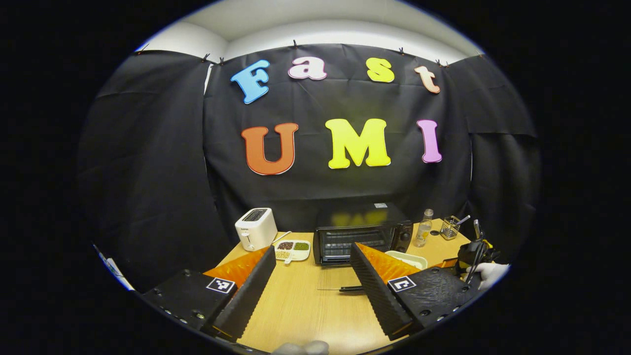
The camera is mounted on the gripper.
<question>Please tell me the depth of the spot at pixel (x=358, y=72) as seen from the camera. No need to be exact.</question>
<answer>roughly 66 cm</answer>
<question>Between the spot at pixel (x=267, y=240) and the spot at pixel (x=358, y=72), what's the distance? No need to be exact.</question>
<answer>roughly 107 cm</answer>
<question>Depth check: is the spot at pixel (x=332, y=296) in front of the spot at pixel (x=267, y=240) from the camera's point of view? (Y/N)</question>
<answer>Y</answer>
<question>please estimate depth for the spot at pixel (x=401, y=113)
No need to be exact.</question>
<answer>roughly 68 cm</answer>
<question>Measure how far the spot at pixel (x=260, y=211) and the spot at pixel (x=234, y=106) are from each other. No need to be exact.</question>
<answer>roughly 65 cm</answer>
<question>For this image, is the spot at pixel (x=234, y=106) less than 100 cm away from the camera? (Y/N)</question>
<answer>Y</answer>
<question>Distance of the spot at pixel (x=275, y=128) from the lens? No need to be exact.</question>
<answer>roughly 74 cm</answer>
